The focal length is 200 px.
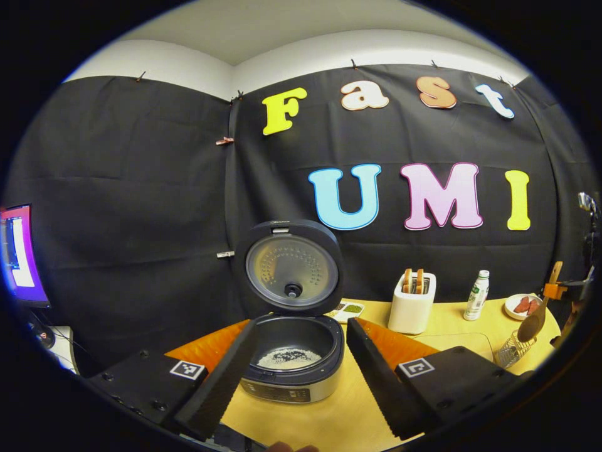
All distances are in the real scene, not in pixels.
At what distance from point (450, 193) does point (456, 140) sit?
291 millimetres

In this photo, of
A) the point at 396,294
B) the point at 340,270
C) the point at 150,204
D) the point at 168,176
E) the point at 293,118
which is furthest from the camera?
the point at 293,118

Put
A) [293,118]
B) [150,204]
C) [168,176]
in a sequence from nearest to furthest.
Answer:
[150,204] → [168,176] → [293,118]

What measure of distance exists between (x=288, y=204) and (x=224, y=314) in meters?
0.801

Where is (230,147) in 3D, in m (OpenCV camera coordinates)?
(-0.427, -0.542, 1.080)

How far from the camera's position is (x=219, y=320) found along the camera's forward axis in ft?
3.160

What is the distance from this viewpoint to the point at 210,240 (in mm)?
988

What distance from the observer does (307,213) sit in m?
0.948

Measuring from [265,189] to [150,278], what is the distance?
2.493 ft

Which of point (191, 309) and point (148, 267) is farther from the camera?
point (191, 309)

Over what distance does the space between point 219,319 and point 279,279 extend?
0.798 meters

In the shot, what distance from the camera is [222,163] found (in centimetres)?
107.0

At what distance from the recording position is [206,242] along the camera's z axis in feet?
3.180

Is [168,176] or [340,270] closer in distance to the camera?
[340,270]

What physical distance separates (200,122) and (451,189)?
1333 mm

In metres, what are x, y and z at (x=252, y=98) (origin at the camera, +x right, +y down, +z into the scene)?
(-0.310, -0.925, 1.013)

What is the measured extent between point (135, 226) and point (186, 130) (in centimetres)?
62.5

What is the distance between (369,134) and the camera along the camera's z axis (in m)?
0.782

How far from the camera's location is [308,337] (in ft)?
1.392

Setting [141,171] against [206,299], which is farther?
[206,299]

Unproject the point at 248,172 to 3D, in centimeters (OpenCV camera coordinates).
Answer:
(-29.2, -34.0, 105.8)

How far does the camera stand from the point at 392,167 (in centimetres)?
76.5

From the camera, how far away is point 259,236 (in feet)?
1.320
